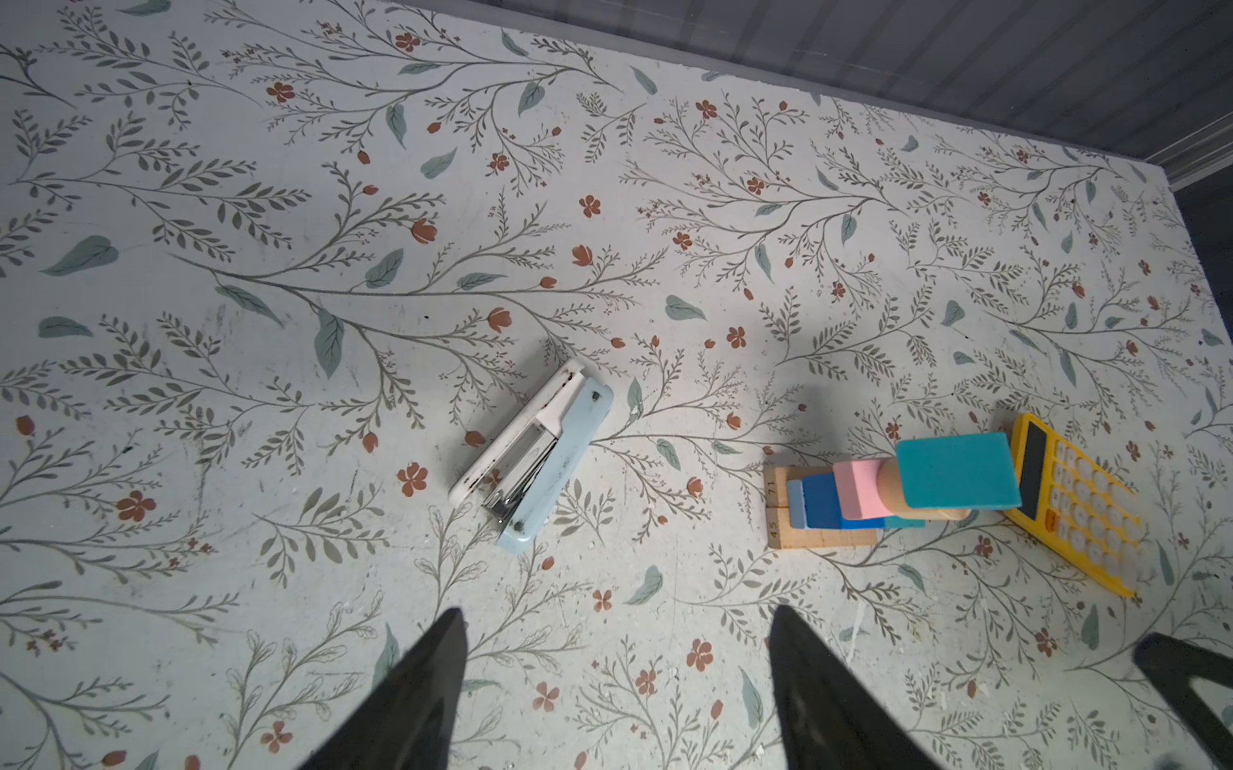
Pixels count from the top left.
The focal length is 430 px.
[request] A person stands opposite the camera, facing it. Is 'reach left from the yellow calculator' the right advice for getting the stapler?
[reply] no
[request] Advising a photographer using on-camera flash on two matching objects: which risks being overexposed, the yellow calculator or the pink block at 854,471?
[reply] the pink block
[request] If a robot that mixes up left and right were told to grab the one on the left in this view, which of the pink block at 854,471 or the yellow calculator would it grab?
[reply] the yellow calculator
[request] Using pixel coordinates with the origin at the top-left corner, does the stapler have a smaller x value than the pink block at 854,471?
[reply] yes
[request] Would the lens need a shorter focus distance for the pink block at 854,471 than for the yellow calculator?
[reply] yes
